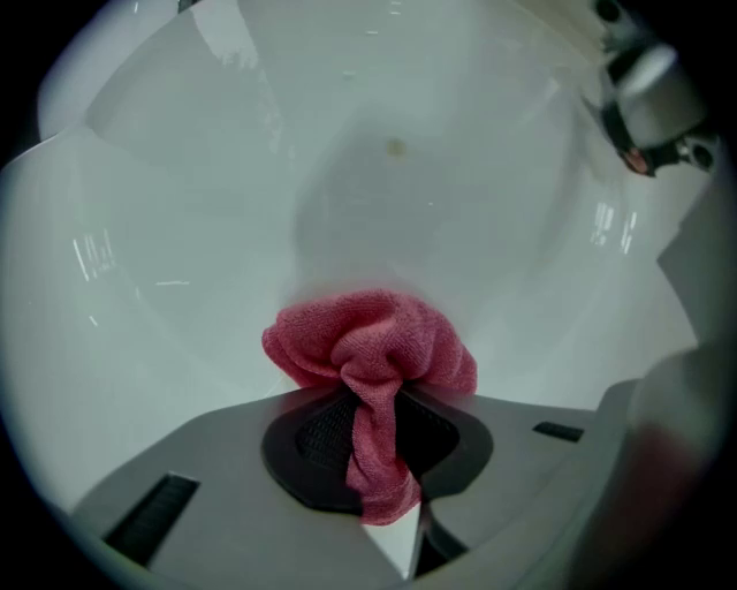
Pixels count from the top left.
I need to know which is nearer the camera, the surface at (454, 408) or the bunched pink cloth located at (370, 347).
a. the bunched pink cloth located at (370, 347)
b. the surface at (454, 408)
b
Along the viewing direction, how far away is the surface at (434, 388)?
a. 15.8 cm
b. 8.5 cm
b
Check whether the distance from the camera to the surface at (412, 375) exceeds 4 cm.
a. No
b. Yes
b
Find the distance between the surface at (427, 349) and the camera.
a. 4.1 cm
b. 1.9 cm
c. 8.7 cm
c
